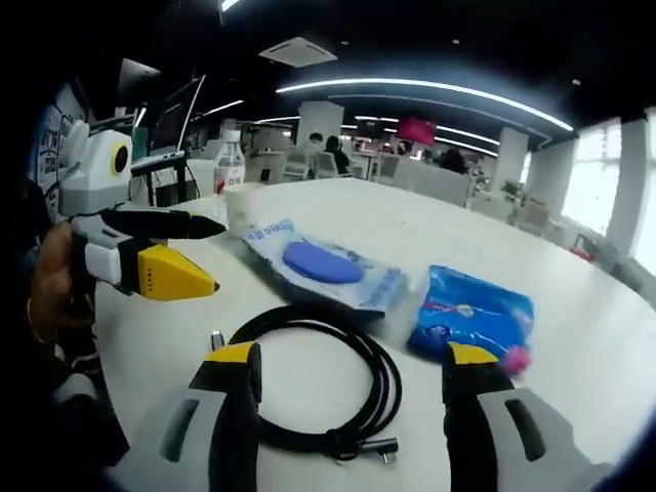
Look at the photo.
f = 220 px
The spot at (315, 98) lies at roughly 13 feet from the camera.
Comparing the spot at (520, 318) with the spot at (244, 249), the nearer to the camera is the spot at (520, 318).
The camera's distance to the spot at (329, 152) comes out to 10 feet.
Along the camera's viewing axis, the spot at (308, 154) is 11 feet out.
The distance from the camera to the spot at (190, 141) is 12 feet.
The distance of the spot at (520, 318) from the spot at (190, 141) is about 20 feet.
